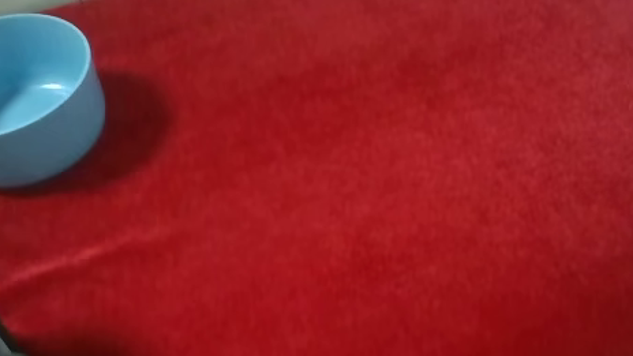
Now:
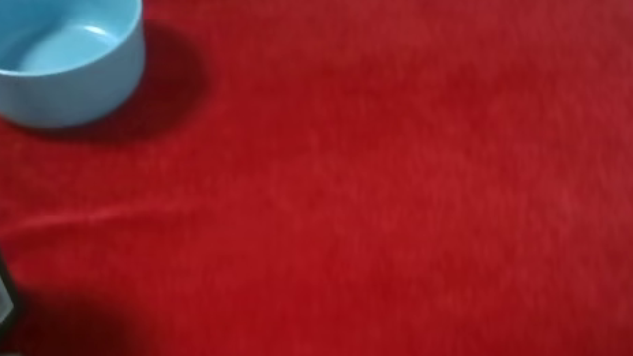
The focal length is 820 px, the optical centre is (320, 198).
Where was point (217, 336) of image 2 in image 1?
[212, 346]
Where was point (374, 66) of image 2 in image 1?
[326, 68]
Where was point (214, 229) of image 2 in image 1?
[195, 248]
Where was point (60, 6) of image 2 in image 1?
[18, 71]
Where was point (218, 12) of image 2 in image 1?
[171, 49]
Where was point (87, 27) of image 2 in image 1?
[46, 85]
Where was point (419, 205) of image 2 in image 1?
[389, 187]
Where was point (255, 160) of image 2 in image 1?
[225, 176]
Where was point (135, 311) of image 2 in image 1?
[130, 338]
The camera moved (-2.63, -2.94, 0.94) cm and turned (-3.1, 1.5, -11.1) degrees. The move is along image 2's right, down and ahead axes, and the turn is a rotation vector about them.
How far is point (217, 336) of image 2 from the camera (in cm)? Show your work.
Match in image 1: (212, 346)
Lens distortion: small
With the camera's turn undone = (212, 346) rotated by (3.1, -1.5, 11.1) degrees = (169, 276)
Shift in y = 276 - 336 = -60 px
Pixels from centre = 276 - 198 = 78 px
Depth = (focal length · move down - pixels from centre · move ahead) / shift = (820 · (-2.94) - 78 · 0.94) / (-60) = (-2410.8 - 73.32) / (-60) = -2484.12 / (-60) = 41.4 cm
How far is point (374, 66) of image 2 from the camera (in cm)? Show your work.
Match in image 1: (326, 68)
Lens distortion: small
With the camera's turn undone = (326, 68) rotated by (3.1, -1.5, 11.1) degrees = (334, 24)
Shift in y = 24 - 66 = -42 px
Pixels from centre = 24 - 198 = -174 px
Depth = (focal length · move down - pixels from centre · move ahead) / shift = (820 · (-2.94) - (-174) · 0.94) / (-42) = (-2410.8 - (-163.56)) / (-42) = -2247.24 / (-42) = 53.5 cm
